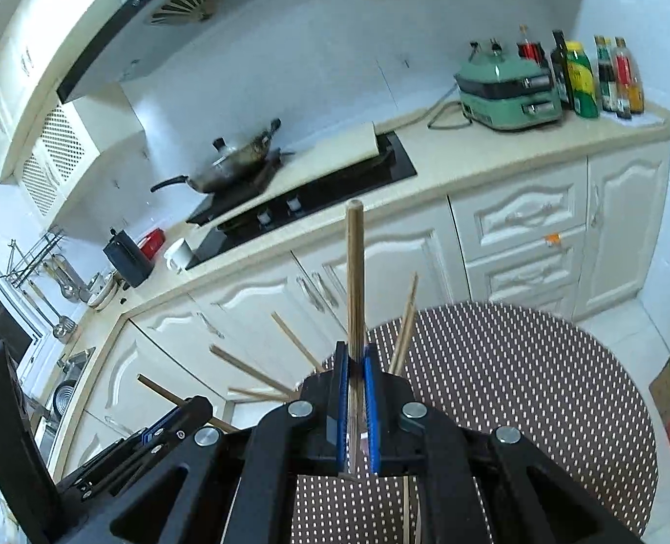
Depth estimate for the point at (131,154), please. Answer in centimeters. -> 111.5 cm or so.
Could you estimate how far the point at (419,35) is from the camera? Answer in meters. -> Roughly 0.792 m from the viewpoint.
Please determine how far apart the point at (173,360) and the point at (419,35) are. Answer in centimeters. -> That's roughly 161.2 cm.
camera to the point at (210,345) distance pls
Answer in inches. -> It's 41.0 in away.
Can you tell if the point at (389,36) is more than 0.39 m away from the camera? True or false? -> true
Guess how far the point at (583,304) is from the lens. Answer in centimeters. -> Maybe 81.4 cm.
